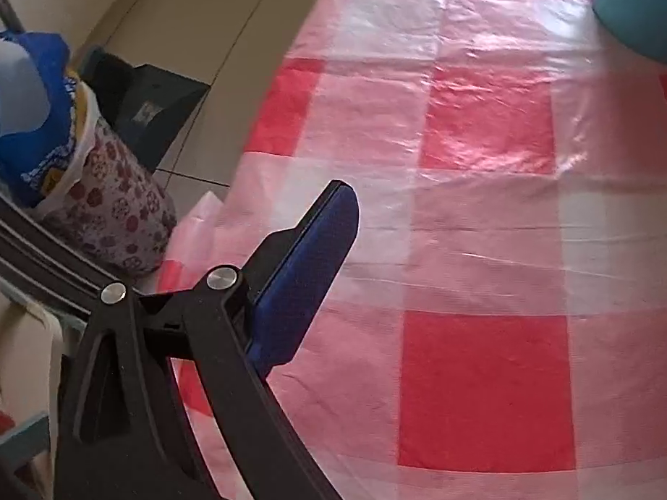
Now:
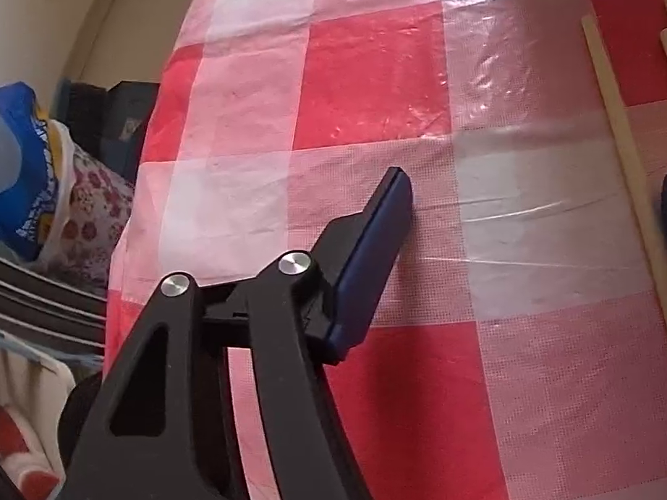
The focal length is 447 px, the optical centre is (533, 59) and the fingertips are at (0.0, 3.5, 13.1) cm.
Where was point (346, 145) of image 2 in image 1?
[468, 170]
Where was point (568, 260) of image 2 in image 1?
[640, 276]
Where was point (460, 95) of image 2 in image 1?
[563, 147]
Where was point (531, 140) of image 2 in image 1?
[617, 187]
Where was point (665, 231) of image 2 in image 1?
out of view
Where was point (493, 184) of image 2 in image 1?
[587, 215]
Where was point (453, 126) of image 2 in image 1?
[557, 169]
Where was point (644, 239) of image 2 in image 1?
out of view
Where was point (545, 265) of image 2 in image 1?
[622, 278]
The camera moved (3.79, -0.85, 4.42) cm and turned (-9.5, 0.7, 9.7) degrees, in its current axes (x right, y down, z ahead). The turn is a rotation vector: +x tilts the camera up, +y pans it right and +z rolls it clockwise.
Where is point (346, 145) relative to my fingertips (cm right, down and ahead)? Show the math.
In image 1: (468, 170)
Lens distortion: too large to triangulate
Depth by eye ≈ 13.3 cm
Right of the camera ≈ -6.0 cm
Down from the camera ≈ 2.7 cm
From the fingertips = (right, down, depth) − fingertips = (-6.0, 2.7, 13.3) − (0.0, 3.5, 13.1) = (-6.0, -0.8, 0.2) cm
Between the fingers? no
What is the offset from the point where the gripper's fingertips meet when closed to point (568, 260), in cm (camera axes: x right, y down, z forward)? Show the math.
In image 1: (640, 276)
Lens distortion: too large to triangulate
Depth by eye ≈ 11.3 cm
Right of the camera ≈ 1.0 cm
Down from the camera ≈ 5.5 cm
From the fingertips = (right, down, depth) − fingertips = (1.0, 5.5, 11.3) − (0.0, 3.5, 13.1) = (1.0, 2.0, -1.8) cm
Between the fingers? maybe
